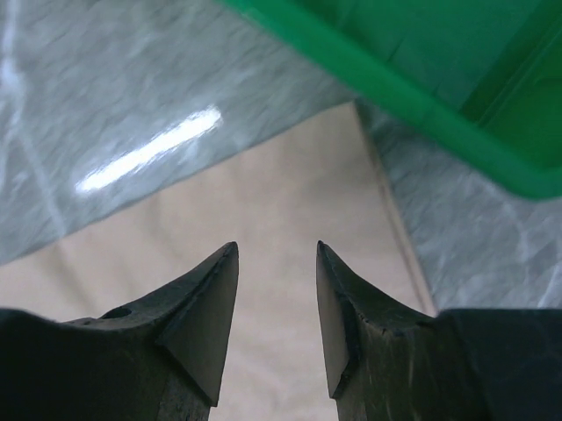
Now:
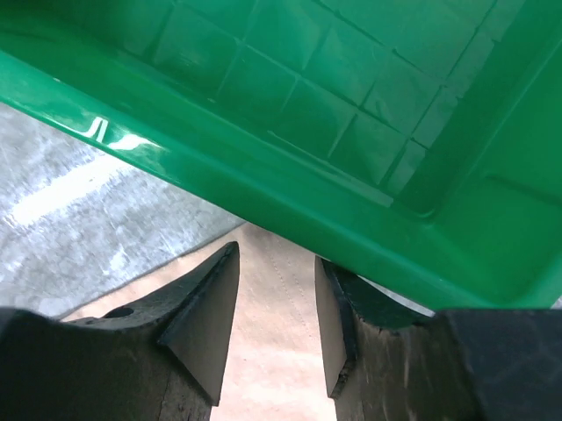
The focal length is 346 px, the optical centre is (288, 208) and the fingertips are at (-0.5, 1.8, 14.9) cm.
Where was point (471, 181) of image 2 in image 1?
[524, 88]
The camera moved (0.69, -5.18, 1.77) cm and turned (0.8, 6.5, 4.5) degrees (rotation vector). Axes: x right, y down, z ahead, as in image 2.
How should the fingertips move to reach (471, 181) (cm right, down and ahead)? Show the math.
Match in image 1: (524, 88)
Lens distortion: small
Corrected for the turn = (524, 88) rotated by (-0.8, -6.5, -4.5) degrees = (461, 86)
Disparity in y = 86 - 181 = -95 px
Pixels from centre = 86 - 208 = -122 px
Depth = (focal length * move down - pixels from centre * move ahead) / disparity = (346 * (-5.18) - (-122) * 1.77) / (-95) = (-1792.28 - (-215.94)) / (-95) = -1576.34 / (-95) = 16.6 cm
Right of the camera = (x - centre x) * depth / focal length = (471 - 288) * 16.6 / 346 = 8.8 cm
Down from the camera = (y - centre y) * depth / focal length = (181 - 208) * 16.6 / 346 = -1.3 cm
Offset = (right, down, depth) - fingertips = (8.8, -1.3, 16.6) - (-0.5, 1.8, 14.9) = (9.3, -3.1, 1.7) cm
Would the fingertips close on that exact spot? no
